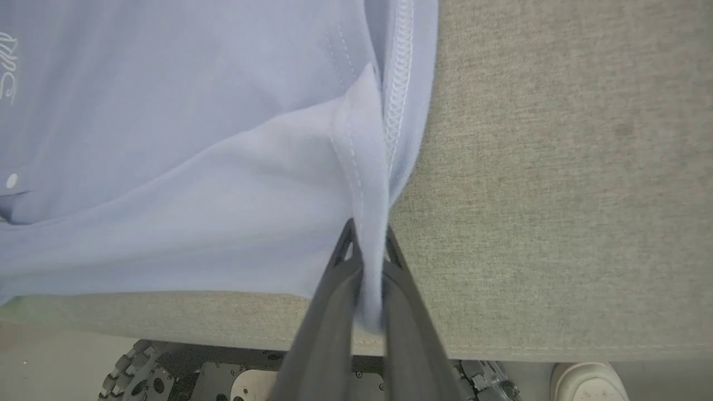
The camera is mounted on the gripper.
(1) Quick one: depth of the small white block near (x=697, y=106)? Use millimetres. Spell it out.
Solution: small white block not visible
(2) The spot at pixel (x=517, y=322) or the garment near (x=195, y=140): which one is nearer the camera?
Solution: the spot at pixel (x=517, y=322)
